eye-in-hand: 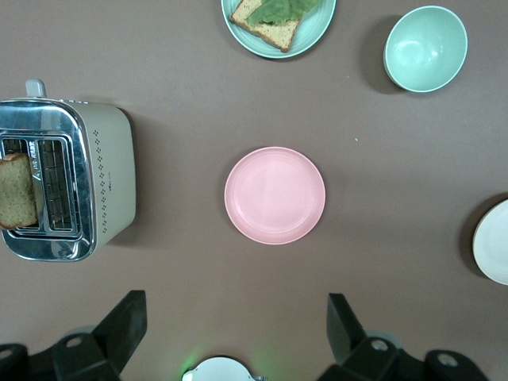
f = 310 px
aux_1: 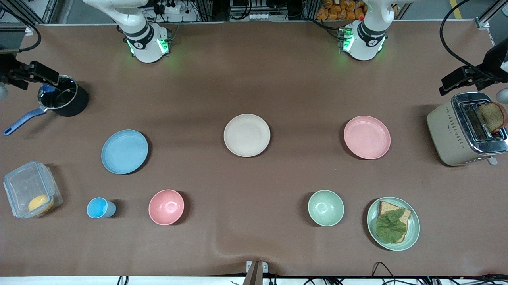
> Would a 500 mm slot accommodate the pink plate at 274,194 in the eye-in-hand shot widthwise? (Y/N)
Y.
